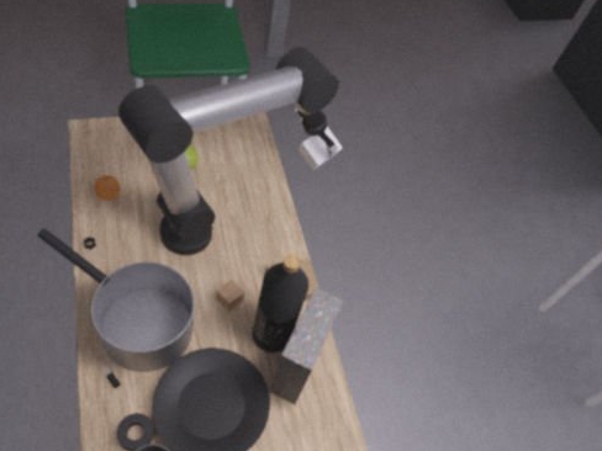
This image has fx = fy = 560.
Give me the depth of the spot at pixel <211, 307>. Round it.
about 1.2 m
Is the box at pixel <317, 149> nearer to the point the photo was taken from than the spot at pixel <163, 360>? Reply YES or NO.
NO
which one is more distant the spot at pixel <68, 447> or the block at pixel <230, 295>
the spot at pixel <68, 447>
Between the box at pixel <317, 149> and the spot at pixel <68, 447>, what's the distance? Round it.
about 1.2 m
